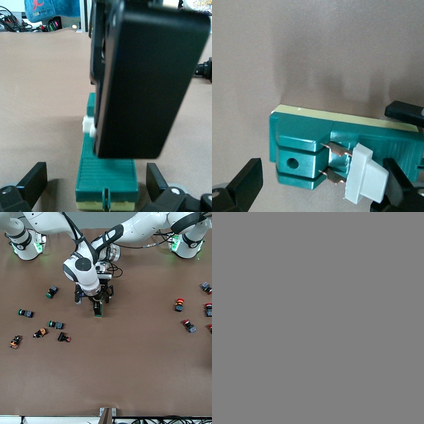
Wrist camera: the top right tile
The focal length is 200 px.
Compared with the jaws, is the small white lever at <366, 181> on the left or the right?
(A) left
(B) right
B
